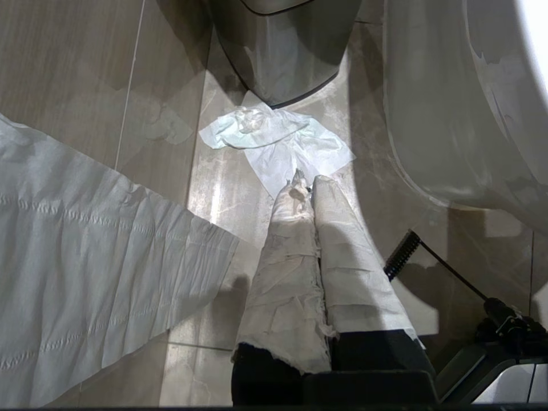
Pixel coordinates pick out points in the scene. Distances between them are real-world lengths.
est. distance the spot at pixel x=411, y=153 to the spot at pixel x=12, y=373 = 61 centimetres
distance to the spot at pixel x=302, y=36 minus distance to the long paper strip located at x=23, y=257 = 34 centimetres
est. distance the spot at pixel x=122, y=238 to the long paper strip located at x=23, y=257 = 7 centimetres
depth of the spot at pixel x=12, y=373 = 13 centimetres
